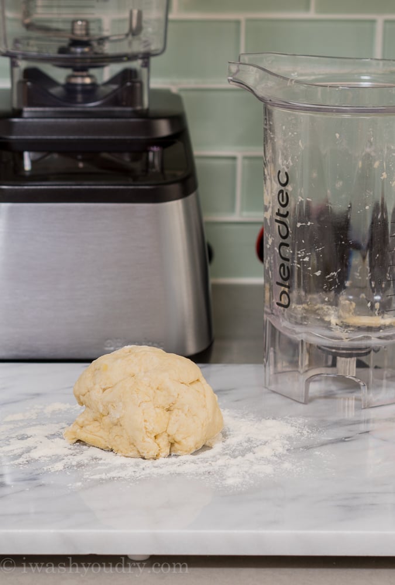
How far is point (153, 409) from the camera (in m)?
1.434
